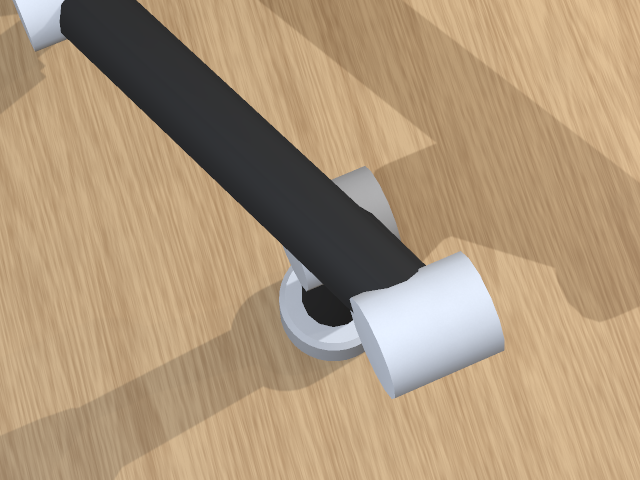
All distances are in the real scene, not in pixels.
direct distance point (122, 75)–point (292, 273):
10.6 inches
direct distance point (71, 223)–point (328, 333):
8.2 inches
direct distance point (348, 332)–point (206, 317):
4.2 inches
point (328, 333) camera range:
46.4 inches
